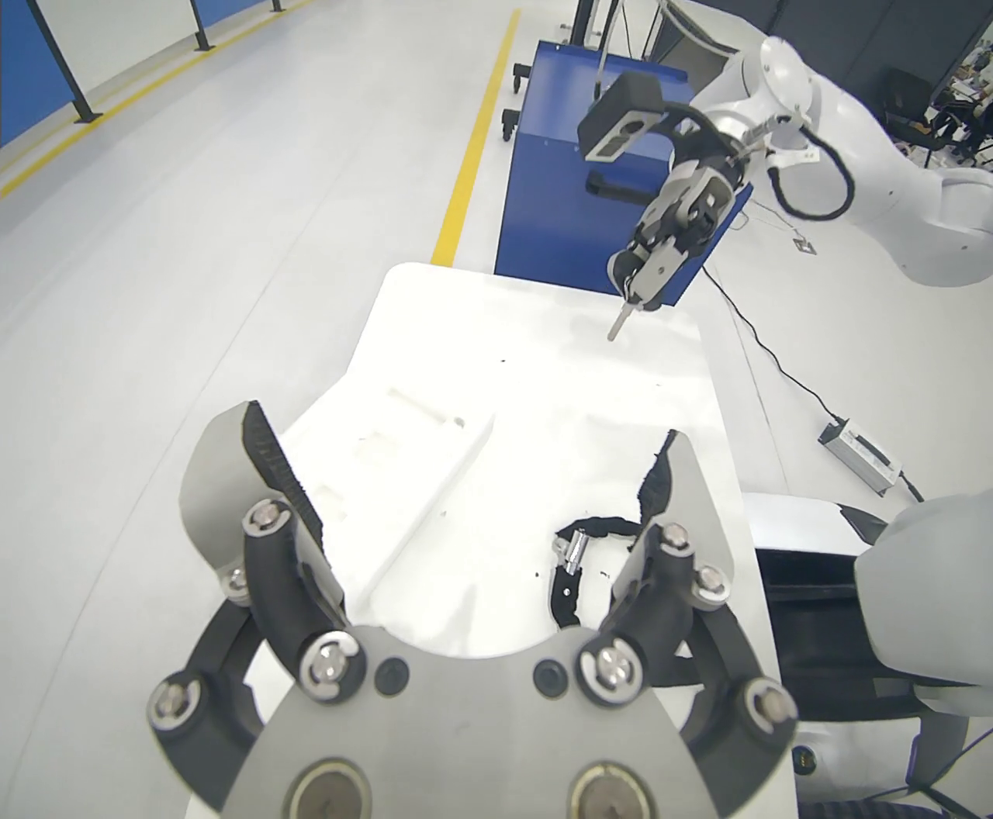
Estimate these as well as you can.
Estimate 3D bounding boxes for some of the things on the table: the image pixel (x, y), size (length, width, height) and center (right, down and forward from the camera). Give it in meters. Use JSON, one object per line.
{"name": "black curved plastic part", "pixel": [596, 526], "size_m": [0.104, 0.023, 0.015], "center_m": [0.127, 0.151, 0.471]}

